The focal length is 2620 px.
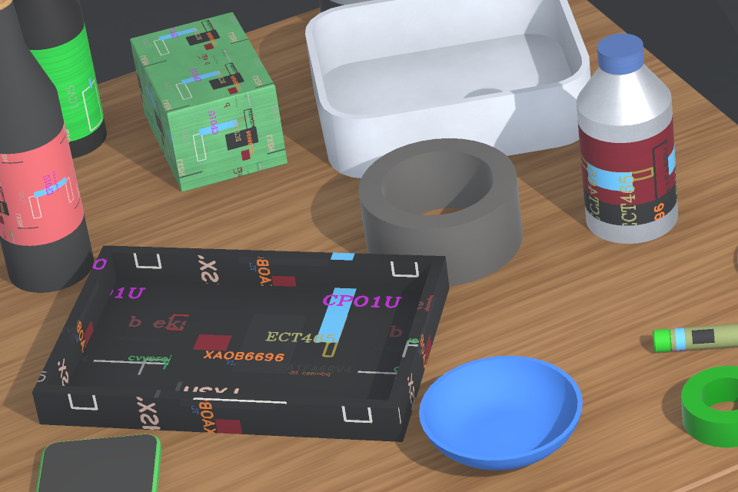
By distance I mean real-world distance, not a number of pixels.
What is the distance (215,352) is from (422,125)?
9.60 inches

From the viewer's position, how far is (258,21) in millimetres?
3318

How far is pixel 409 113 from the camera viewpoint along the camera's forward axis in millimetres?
1833

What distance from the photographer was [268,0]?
3.357 metres

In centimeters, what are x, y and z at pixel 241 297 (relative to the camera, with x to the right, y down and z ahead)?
(-8.6, 3.4, 175.8)

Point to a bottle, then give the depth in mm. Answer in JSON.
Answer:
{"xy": [626, 146], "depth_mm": 1716}

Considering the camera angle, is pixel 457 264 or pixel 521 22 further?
pixel 521 22

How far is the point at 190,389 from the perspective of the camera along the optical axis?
1.683 meters

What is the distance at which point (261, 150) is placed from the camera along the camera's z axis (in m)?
1.875

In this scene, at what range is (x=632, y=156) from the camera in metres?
1.720

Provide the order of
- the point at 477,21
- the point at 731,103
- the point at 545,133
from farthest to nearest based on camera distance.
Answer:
1. the point at 731,103
2. the point at 477,21
3. the point at 545,133

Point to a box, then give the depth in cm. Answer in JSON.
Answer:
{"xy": [209, 101], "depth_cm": 184.1}

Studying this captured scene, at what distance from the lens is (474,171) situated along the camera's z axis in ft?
5.876

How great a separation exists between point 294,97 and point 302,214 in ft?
0.508

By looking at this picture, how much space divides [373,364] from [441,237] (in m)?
0.101

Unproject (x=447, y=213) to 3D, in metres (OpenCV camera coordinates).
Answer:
(0.054, -0.023, 1.815)

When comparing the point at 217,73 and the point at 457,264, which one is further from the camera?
the point at 217,73

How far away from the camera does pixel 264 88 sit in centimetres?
184.9

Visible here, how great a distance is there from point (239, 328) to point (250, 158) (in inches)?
7.39
